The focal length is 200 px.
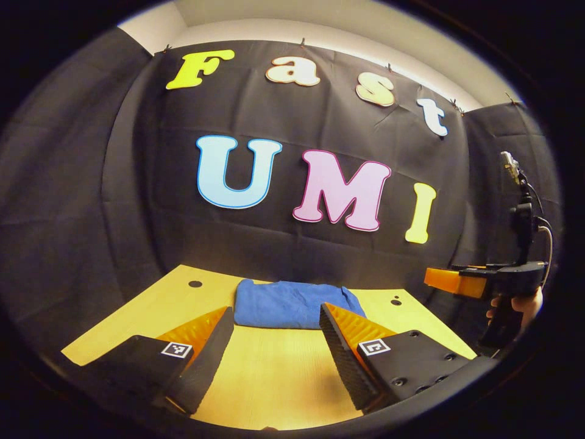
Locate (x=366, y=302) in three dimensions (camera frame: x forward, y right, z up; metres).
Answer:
(0.696, 0.314, -0.382)

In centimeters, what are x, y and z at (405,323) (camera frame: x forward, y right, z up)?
(53.9, 43.7, -42.9)

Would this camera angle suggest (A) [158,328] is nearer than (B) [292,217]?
Yes

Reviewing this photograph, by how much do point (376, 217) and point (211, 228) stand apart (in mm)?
657

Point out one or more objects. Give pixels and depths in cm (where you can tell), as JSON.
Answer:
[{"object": "pale yellow-tan wooden table", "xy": [273, 372]}, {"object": "blue terry-cloth garment", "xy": [290, 304], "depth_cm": 56.1}]

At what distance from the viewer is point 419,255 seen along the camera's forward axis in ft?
2.52

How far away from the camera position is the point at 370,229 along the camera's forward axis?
739mm

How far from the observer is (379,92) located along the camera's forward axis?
2.150 ft

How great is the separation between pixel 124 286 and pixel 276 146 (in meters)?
1.01

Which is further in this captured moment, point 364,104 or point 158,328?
point 364,104

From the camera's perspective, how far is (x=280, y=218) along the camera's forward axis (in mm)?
724

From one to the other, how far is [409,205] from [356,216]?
26.6 cm

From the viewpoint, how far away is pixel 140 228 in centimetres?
69.7

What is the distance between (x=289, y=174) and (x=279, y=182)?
49 millimetres

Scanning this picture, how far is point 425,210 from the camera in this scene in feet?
2.44

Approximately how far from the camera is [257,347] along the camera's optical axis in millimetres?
374

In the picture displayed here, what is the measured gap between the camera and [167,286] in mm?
558

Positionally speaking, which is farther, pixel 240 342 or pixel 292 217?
pixel 292 217
